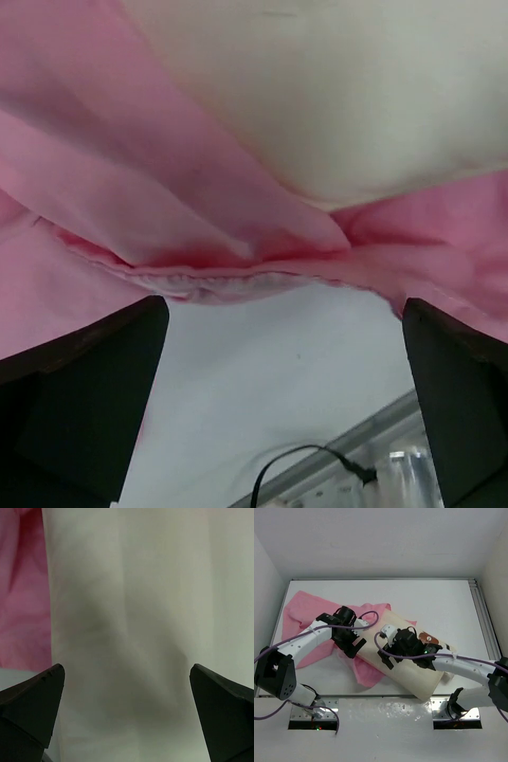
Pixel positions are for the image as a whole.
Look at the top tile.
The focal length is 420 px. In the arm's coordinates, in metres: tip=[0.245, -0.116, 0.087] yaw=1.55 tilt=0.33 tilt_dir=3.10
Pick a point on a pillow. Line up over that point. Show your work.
Pillow: at (402, 95)
Going straight down, the gripper lands at: (286, 231)
Offset right in the image ≈ 0.052 m
Offset up in the image ≈ 0.059 m
Image right, in the arm's axes = (cos(yaw), sin(yaw)) = (cos(1.55), sin(1.55)) = (0.021, 1.000)
Image up, in the arm's axes = (-sin(yaw), cos(yaw)) = (-1.000, 0.021)
Move = offset right * image right + offset up * image up = 0.052 * (0.021, 1.000) + 0.059 * (-1.000, 0.021) = (-0.058, 0.053) m
Goal = tip + move = (0.245, -0.116) + (-0.058, 0.053) = (0.187, -0.063) m
Distance to move = sqrt((-0.058)^2 + 0.053^2) = 0.079 m
Lined up to begin with (within 0.02 m)? 0.079 >= 0.02, so no
